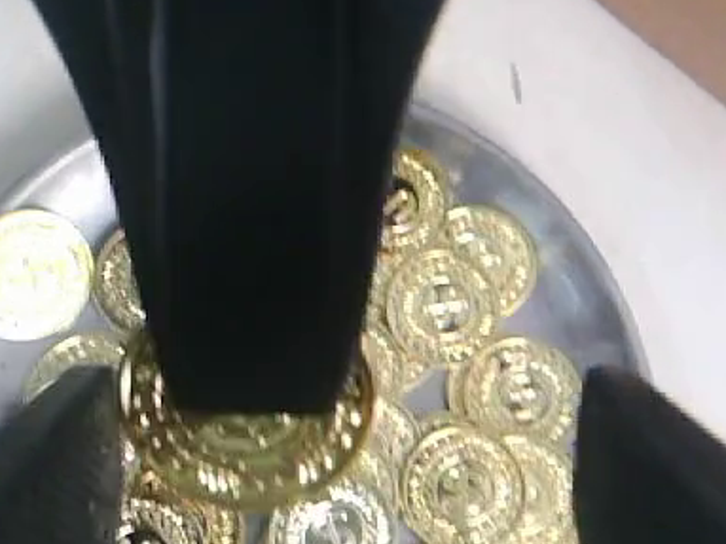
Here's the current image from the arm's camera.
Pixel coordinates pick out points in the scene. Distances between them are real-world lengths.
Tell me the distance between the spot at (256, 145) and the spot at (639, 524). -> 54 millimeters
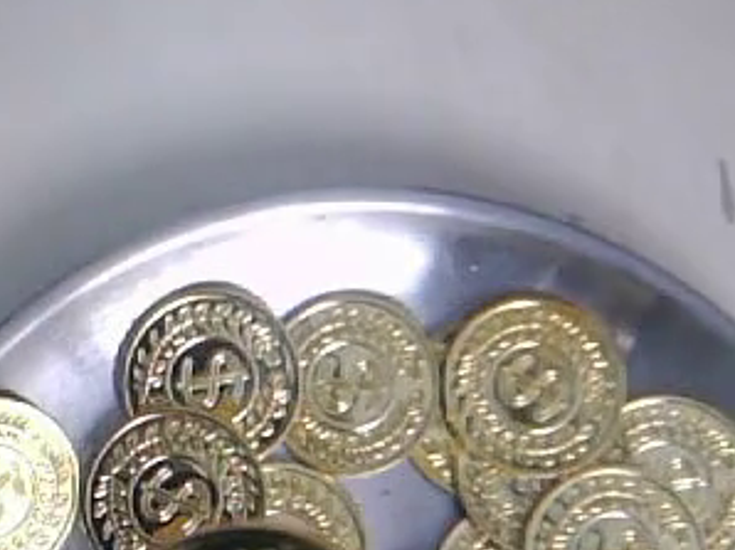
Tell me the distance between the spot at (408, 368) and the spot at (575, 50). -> 78 millimeters
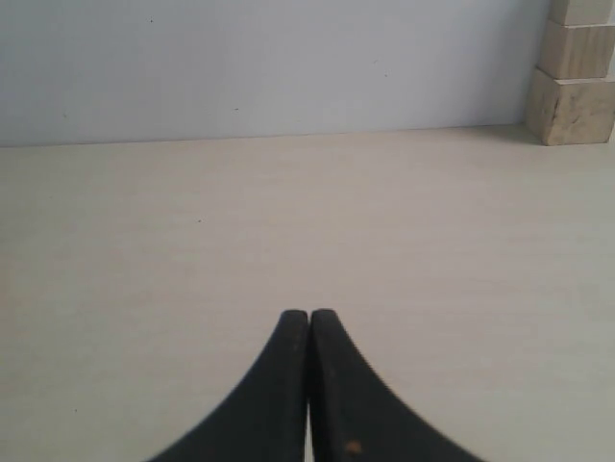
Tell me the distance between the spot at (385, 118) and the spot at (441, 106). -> 75 millimeters
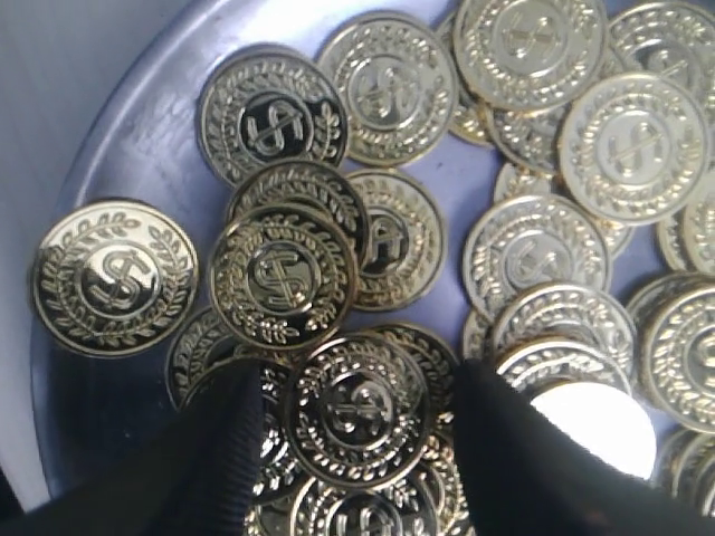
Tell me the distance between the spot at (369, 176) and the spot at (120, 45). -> 67 millimeters
